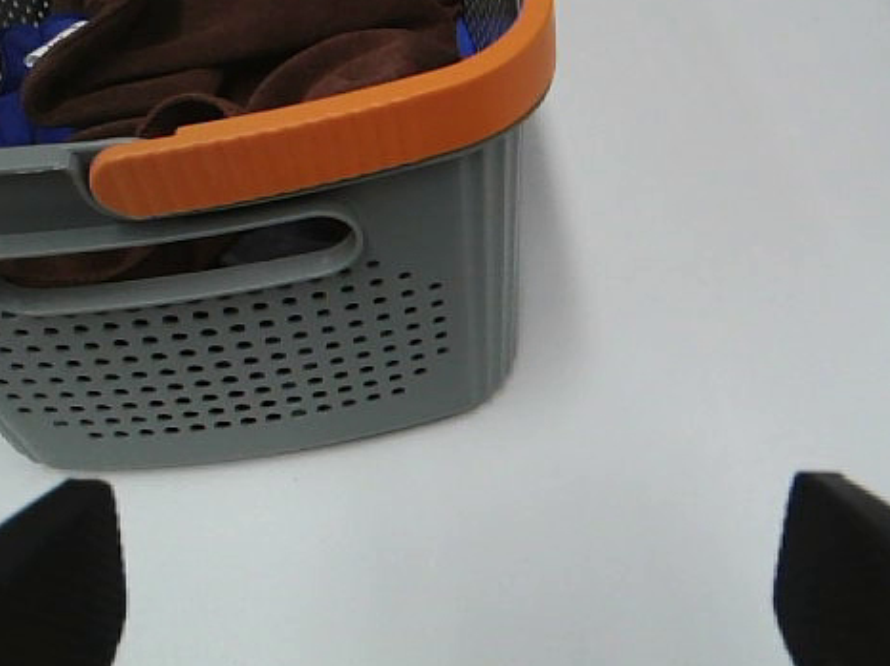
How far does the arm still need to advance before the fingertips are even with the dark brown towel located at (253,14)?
34.3 cm
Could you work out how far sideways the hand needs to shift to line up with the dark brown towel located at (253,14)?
left: 8.3 cm
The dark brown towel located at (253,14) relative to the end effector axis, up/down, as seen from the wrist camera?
up: 4.0 cm
